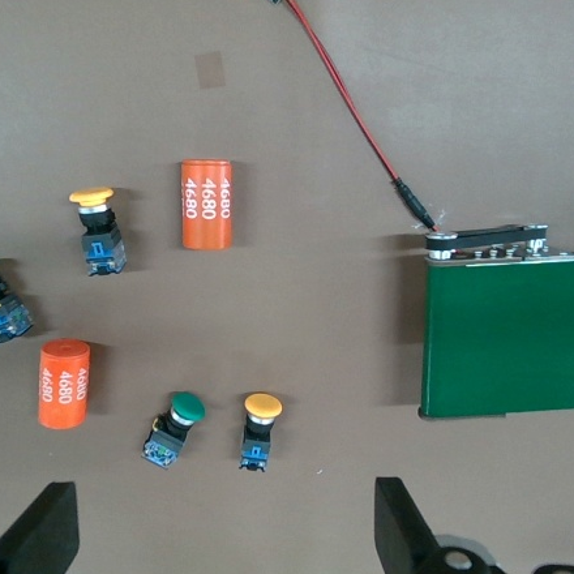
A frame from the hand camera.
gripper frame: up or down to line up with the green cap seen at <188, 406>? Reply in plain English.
Go down.
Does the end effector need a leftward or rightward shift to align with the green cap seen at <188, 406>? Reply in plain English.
Hmm, left.
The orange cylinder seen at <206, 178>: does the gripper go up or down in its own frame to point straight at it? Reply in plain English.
You'd move up.
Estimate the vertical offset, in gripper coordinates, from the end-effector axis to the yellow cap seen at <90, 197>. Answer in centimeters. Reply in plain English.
Move the gripper 12.8 centimeters up.
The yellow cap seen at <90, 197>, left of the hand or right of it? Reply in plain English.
From what I can see, left.
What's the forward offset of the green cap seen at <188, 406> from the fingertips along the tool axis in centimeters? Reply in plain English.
35.4 centimeters forward.
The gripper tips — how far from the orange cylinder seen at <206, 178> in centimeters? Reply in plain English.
32.6 centimeters, roughly.
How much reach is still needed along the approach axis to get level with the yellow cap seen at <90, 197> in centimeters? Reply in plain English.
It's 29.3 centimeters.
